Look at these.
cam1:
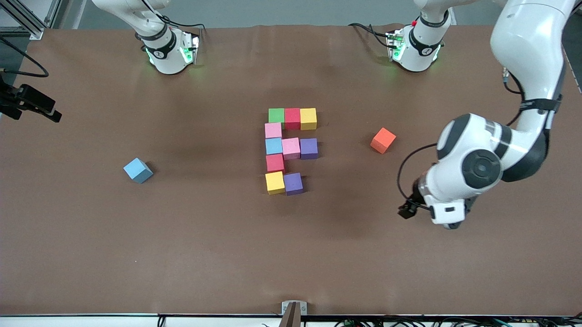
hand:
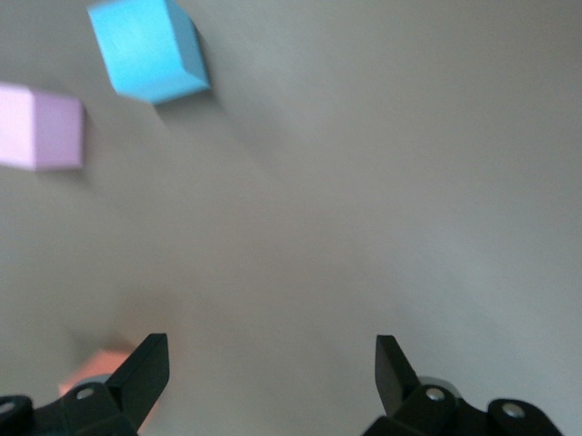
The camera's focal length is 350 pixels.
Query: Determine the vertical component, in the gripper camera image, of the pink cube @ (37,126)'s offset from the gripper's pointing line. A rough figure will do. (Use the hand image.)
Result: up by 0.13 metres
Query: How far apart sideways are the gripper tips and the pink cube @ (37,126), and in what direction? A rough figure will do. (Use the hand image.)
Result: left by 0.20 metres
